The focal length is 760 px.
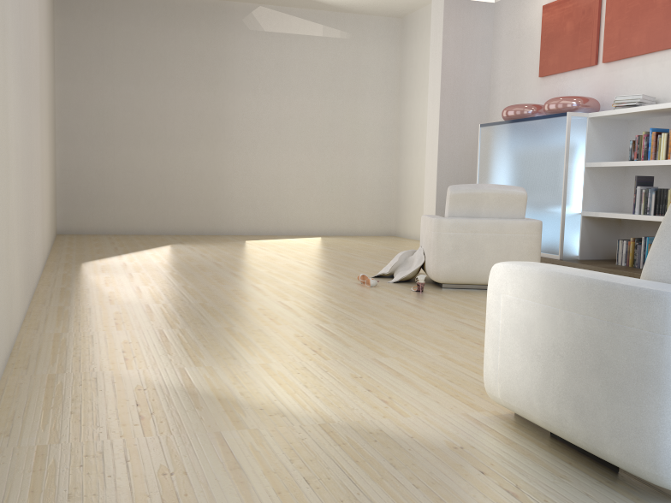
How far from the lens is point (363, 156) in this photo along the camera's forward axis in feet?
41.3

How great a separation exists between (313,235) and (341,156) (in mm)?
1382

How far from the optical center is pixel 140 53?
11.3 m

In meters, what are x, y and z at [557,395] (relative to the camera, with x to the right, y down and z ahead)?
(0.67, 0.44, 2.29)

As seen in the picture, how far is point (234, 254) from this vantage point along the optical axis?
8.72m

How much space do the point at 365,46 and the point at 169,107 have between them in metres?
3.35

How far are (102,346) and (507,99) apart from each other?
7028 mm

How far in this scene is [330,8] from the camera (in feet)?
39.3

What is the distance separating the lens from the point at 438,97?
967 centimetres

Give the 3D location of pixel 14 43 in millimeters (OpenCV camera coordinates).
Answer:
(-1654, -1075, 3918)

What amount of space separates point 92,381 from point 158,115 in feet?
29.4

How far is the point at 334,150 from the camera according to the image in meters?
12.4

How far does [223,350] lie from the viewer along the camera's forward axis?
145 inches

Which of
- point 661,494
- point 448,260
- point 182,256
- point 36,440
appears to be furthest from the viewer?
point 182,256

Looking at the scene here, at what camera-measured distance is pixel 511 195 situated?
6.11m

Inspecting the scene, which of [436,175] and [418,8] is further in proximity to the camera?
[418,8]

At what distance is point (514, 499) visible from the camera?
1989 mm

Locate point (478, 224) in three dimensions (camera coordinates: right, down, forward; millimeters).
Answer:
(1140, -214, 6062)

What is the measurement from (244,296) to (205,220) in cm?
656

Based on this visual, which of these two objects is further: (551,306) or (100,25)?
(100,25)

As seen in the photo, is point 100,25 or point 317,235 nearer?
point 100,25

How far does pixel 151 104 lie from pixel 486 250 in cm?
701

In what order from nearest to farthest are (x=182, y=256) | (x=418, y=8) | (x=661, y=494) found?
(x=661, y=494) < (x=182, y=256) < (x=418, y=8)
